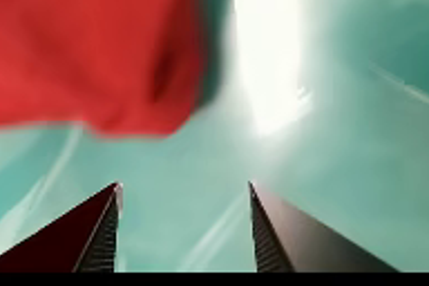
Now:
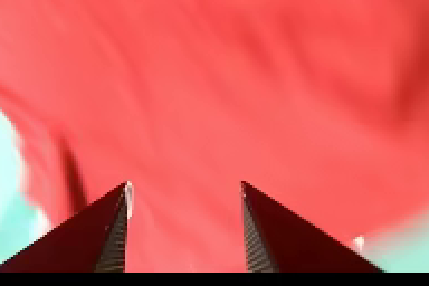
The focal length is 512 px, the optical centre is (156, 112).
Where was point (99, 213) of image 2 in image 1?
on the gripper
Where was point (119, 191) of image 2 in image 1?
on the gripper
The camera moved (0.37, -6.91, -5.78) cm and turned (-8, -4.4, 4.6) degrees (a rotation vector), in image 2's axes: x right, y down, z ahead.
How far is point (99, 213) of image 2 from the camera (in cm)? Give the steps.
Same point in image 1: it moves with the camera, so can't triangulate
Depth by eye ≈ 16.5 cm
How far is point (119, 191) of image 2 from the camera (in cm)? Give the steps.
Same point in image 1: it moves with the camera, so can't triangulate
Depth by eye ≈ 18.6 cm
